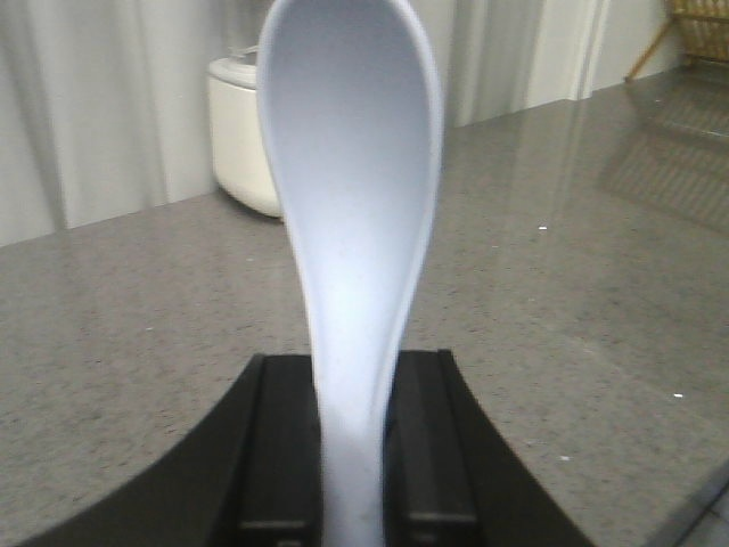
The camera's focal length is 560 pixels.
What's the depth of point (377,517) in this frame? Depth: 9.5 centimetres.
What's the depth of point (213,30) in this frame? Depth: 68.2 centimetres.
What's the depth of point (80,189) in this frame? Depth: 67.9 centimetres.
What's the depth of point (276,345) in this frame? Depth: 49.1 centimetres.
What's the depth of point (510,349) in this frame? Depth: 48.0 centimetres.
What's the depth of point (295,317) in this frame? Depth: 52.7 centimetres.
